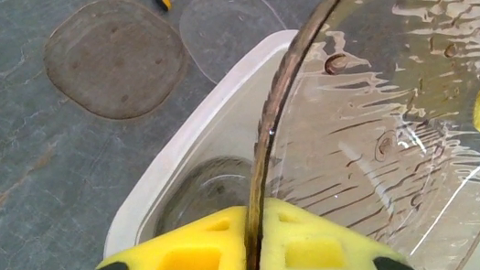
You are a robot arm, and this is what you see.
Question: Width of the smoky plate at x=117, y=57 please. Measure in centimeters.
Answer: About 14.7 cm.

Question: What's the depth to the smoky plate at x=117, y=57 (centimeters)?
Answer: 42.1 cm, roughly.

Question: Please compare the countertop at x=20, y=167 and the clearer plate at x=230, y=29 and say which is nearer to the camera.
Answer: The countertop is in front.

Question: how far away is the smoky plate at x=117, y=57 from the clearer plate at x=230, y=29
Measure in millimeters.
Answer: ~153 mm

